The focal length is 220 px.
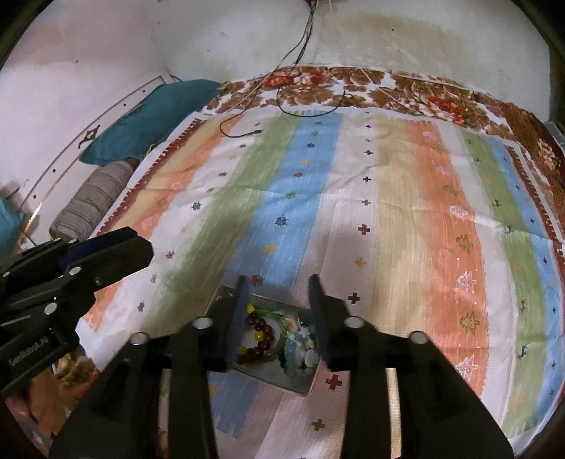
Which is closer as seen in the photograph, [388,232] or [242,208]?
[388,232]

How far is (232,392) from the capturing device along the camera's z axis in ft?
0.689

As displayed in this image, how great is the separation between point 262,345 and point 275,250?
147 millimetres

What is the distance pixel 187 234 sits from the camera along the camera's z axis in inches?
15.22

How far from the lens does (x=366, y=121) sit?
52.3 centimetres

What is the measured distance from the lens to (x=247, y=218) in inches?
15.26

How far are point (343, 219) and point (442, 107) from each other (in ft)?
2.064

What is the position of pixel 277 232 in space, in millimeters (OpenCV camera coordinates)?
(-8, 4, 357)

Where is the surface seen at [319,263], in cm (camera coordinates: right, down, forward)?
(5.4, 4.8, 30.7)

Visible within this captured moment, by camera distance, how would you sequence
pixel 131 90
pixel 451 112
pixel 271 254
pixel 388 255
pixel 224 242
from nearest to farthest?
1. pixel 388 255
2. pixel 271 254
3. pixel 224 242
4. pixel 451 112
5. pixel 131 90

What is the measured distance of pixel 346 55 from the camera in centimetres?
64.0

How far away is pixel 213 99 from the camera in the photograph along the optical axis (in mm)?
814

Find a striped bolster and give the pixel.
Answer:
(92, 205)

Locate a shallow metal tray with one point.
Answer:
(306,387)

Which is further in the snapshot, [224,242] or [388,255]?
[224,242]

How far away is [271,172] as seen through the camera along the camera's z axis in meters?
0.455

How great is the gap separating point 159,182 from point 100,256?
21.67 inches

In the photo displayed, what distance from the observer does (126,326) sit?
28.0 cm

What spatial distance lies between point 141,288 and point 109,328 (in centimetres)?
11.4

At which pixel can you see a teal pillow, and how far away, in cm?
(148,124), 64.8 cm
